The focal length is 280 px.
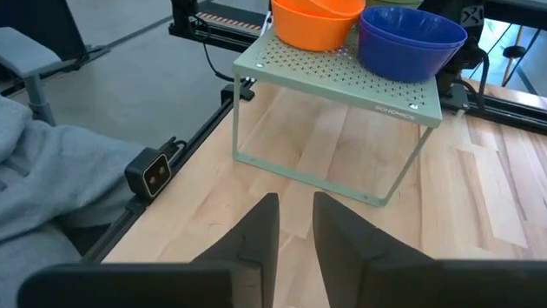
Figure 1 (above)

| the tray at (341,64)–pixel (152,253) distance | 315 mm |
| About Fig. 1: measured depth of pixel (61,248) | 538 mm |
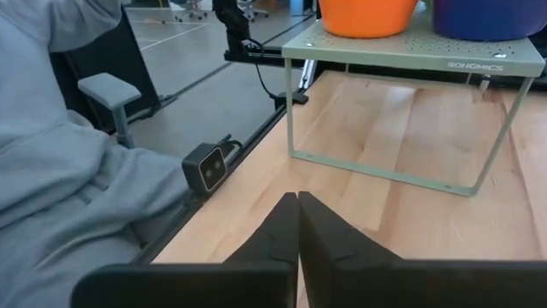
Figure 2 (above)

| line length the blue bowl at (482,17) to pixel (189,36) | 5008 mm |
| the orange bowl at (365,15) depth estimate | 305 mm |
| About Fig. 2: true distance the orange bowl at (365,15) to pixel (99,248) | 593 mm |
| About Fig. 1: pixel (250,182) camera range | 400 mm |
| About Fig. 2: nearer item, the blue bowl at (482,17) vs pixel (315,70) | The blue bowl at (482,17) |
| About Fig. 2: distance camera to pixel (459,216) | 302 mm |
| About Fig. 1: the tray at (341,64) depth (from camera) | 352 mm |
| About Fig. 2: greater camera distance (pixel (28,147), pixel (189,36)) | Pixel (189,36) |
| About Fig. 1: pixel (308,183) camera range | 409 mm |
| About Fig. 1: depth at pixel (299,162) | 440 mm |
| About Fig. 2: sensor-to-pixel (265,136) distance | 458 mm |
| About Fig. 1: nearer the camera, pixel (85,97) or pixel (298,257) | Pixel (298,257) |
